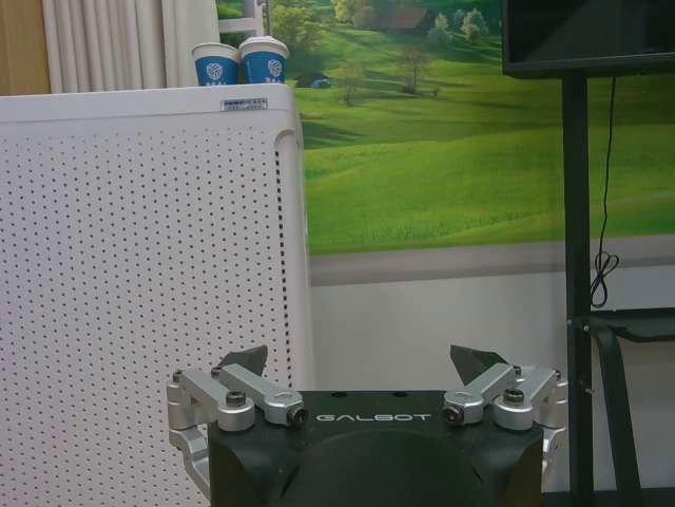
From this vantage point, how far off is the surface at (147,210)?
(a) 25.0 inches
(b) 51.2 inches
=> a
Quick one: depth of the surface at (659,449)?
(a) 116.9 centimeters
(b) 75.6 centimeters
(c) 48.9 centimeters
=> a
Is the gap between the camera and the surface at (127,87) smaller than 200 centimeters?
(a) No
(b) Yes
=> b
